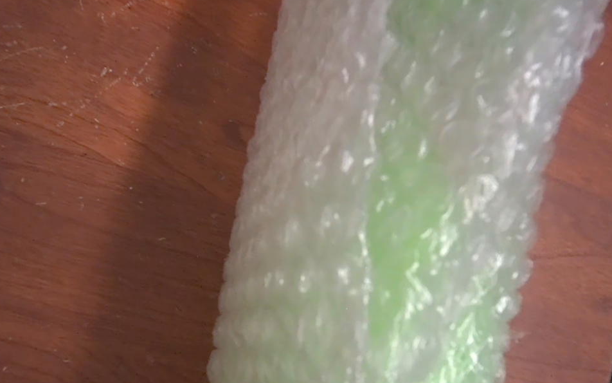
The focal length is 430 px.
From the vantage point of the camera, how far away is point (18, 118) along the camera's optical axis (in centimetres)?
17.6

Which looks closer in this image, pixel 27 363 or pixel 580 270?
pixel 27 363

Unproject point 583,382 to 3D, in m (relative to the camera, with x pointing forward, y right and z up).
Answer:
(0.188, 0.133, -0.085)

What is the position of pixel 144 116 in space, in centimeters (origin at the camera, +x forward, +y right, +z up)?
(18.2, -6.3, 2.6)

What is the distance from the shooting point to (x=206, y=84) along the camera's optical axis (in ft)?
0.612

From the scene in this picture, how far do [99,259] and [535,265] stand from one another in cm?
18.9

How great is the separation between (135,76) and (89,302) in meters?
0.085

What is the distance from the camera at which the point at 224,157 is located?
0.599 feet

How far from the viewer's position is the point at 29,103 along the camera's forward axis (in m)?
0.177

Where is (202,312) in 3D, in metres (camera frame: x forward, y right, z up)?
(0.171, -0.041, -0.046)

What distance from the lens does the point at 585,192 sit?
203 millimetres

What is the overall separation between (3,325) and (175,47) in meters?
0.119

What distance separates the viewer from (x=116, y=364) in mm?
165

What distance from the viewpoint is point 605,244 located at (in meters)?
0.200

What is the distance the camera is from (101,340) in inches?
6.53

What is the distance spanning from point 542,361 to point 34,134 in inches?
9.19

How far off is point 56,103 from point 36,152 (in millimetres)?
19

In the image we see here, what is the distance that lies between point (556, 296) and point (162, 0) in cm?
21.1

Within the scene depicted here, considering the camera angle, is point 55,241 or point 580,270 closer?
point 55,241

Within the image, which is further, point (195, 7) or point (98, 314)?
point (195, 7)

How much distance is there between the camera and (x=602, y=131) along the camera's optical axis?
0.208 metres
